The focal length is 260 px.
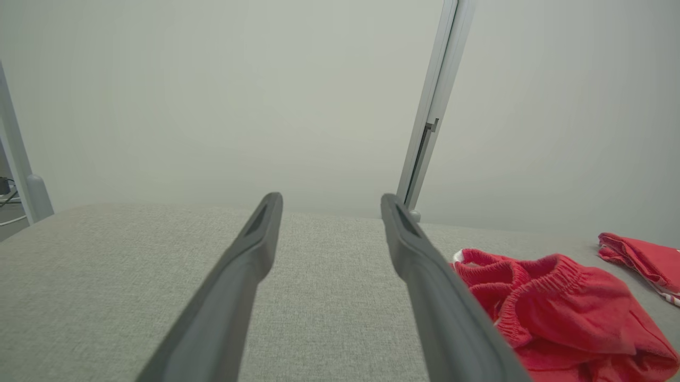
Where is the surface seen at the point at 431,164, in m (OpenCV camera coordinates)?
(0.247, -0.053, 0.697)

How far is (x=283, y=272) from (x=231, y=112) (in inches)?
18.62

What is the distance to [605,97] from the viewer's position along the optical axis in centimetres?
63.2

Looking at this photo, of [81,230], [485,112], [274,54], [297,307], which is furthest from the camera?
[485,112]

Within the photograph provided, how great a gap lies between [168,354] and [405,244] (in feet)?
0.21

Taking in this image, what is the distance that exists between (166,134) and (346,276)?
601mm

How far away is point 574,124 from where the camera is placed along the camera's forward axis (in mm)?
660

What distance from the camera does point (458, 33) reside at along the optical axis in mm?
571

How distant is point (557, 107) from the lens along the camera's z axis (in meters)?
0.64

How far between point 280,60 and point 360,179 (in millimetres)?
350

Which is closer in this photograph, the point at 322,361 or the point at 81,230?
the point at 322,361

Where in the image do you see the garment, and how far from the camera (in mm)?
(558, 308), 184 mm

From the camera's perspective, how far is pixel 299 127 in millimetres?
642

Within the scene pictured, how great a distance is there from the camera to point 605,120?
0.66 m

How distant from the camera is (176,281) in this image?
259 mm

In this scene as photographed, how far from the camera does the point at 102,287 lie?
9.52 inches

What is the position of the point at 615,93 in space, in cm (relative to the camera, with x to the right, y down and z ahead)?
(70.8, -23.2, 62.8)

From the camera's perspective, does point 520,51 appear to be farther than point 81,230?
Yes
